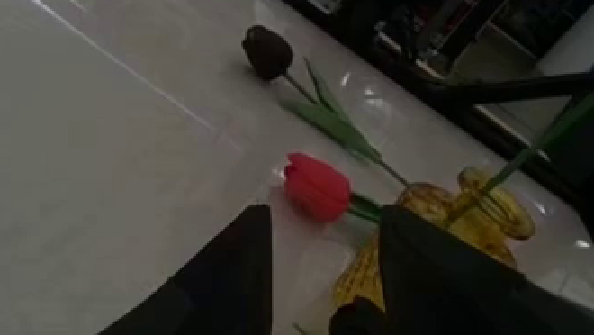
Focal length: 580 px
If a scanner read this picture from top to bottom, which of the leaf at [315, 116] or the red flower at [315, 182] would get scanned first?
the leaf
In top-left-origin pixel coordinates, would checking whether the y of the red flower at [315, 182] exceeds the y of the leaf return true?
yes
